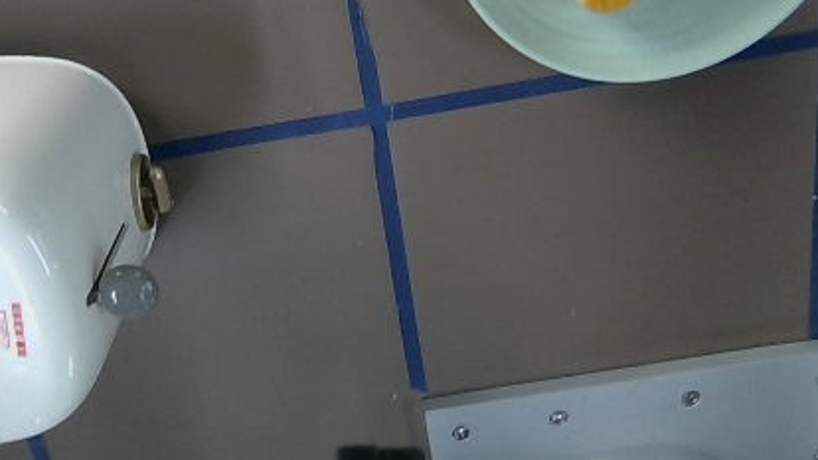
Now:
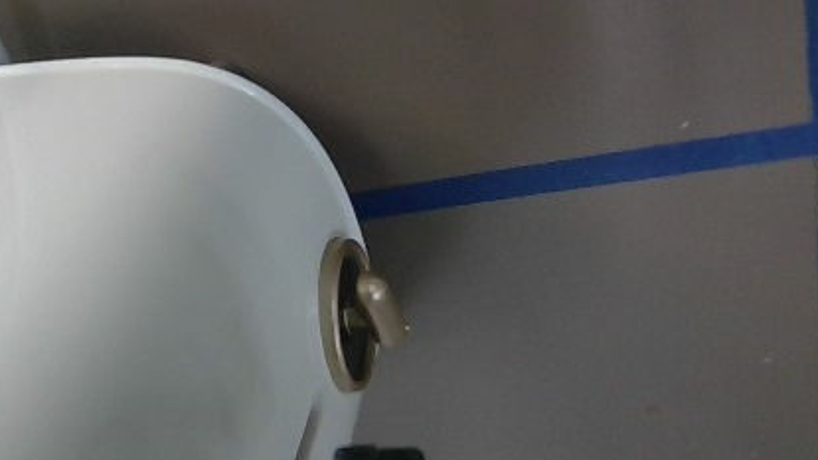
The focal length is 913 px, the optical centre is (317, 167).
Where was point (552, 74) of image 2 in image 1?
[247, 79]
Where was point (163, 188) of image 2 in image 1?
[60, 105]
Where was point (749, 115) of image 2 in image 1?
[337, 103]
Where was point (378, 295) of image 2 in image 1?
[159, 175]
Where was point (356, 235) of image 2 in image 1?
[146, 153]
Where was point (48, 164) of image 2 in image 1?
[0, 93]
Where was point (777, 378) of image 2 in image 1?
[366, 254]
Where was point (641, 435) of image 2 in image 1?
[301, 298]
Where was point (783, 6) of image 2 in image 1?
[346, 51]
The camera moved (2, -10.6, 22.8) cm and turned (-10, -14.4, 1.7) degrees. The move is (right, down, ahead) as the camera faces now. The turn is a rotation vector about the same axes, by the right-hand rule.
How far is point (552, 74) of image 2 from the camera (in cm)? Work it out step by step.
In image 1: (247, 79)
Lens distortion: small
With the camera's turn undone = (247, 79) rotated by (10, 14.4, -1.7) degrees = (475, -91)
Shift in y = -91 − 74 = -165 px
Pixels from centre = -91 − 167 = -258 px
Depth = (focal length × move down − pixels from centre × move ahead) / shift = (913 × (-10.6) − (-258) × 22.8) / (-165) = (-9677.8 − (-5882.4)) / (-165) = -3795.4 / (-165) = 23.0 cm
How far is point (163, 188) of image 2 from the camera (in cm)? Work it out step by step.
In image 1: (60, 105)
Lens distortion: small
With the camera's turn undone = (60, 105) rotated by (10, 14.4, -1.7) degrees = (289, -50)
Shift in y = -50 − 188 = -238 px
Pixels from centre = -50 − 167 = -217 px
Depth = (focal length × move down − pixels from centre × move ahead) / shift = (913 × (-10.6) − (-217) × 22.8) / (-238) = (-9677.8 − (-4947.6)) / (-238) = -4730.2 / (-238) = 19.9 cm
